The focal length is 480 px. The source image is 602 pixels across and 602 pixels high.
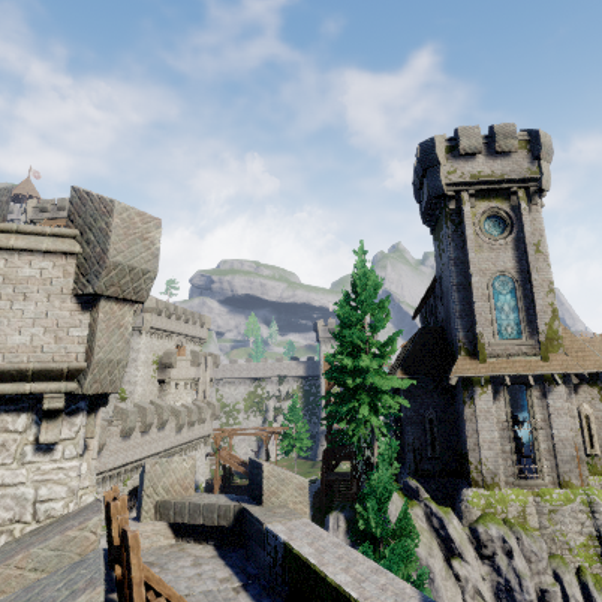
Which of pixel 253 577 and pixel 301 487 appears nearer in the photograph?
pixel 253 577

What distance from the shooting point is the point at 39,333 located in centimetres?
911

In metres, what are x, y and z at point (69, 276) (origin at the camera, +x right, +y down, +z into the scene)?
(-4.30, -0.55, 9.38)

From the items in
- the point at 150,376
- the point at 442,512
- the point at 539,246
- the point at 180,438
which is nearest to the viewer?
the point at 442,512

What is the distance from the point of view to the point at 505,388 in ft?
86.4

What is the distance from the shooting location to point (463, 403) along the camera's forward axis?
26.7m

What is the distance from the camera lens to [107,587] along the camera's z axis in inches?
329

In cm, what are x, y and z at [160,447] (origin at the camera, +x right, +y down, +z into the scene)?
(-1171, 1197, 4434)

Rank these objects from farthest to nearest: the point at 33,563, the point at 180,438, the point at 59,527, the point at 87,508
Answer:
the point at 180,438
the point at 87,508
the point at 59,527
the point at 33,563

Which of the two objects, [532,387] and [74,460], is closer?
[74,460]

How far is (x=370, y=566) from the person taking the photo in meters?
8.61

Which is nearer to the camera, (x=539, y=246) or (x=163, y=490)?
(x=163, y=490)

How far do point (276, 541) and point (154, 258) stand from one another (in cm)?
627

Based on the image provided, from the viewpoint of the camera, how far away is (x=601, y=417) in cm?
2821

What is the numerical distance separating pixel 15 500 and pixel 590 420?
29.1 meters

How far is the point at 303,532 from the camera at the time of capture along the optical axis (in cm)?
1066

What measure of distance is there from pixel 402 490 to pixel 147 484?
16.3m

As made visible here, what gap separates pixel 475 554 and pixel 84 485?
20.3 m

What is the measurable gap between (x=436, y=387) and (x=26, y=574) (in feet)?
83.0

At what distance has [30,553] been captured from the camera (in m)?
7.86

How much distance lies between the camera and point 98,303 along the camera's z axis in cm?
939

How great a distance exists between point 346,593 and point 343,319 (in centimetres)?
1959

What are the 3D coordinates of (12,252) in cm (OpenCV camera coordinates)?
(-520, -97, 909)
